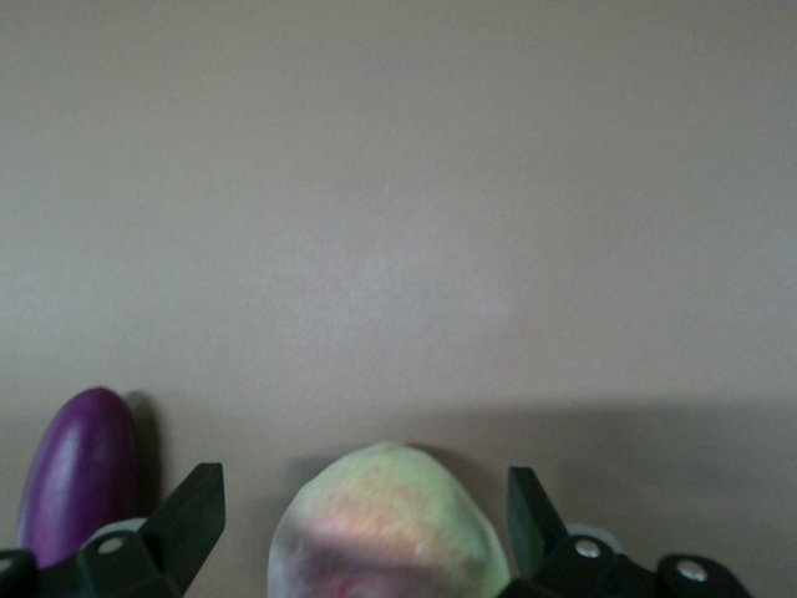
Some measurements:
[request] Would a robot that believes the eggplant near (77, 481) is further right than the peach near (394, 522) in this view be mistaken?
Options: no | yes
[reply] yes
[request] Which side of the eggplant near (77, 481) do I nudge, left or right, so it ends up farther from the middle of the image?
Options: right | left
[reply] right
